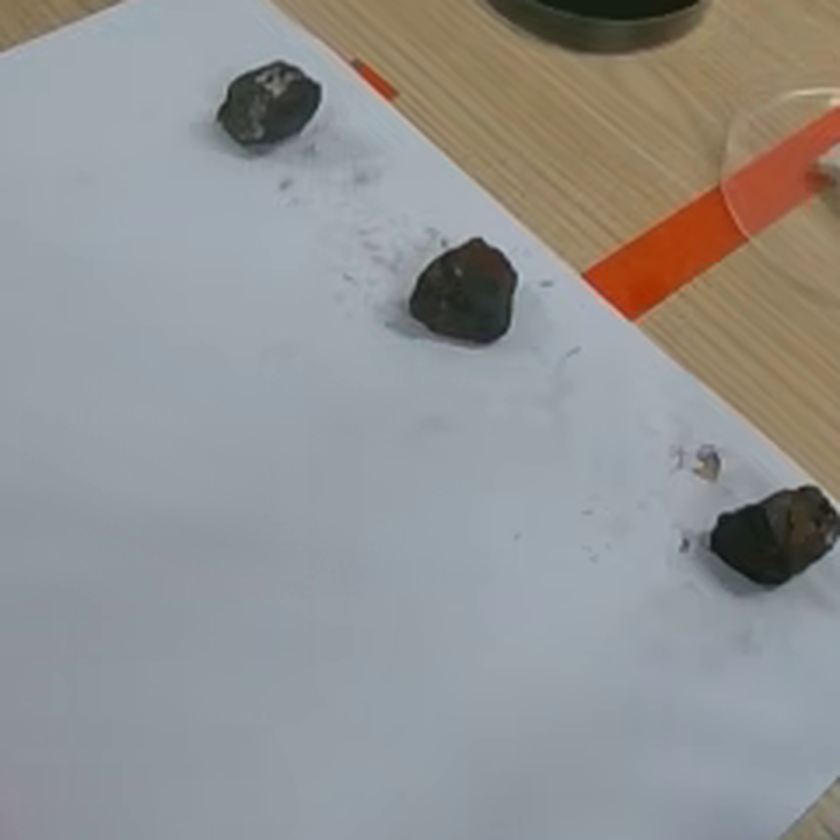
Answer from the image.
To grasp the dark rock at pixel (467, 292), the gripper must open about 0.9 in.
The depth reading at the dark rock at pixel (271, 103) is 14.8 in.
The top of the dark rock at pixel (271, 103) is 0.9 in above the tabletop.
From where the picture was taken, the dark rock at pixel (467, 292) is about 13.7 in away.
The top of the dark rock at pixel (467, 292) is 0.7 in above the tabletop.
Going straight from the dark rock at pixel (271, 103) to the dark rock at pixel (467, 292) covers 3.1 in.
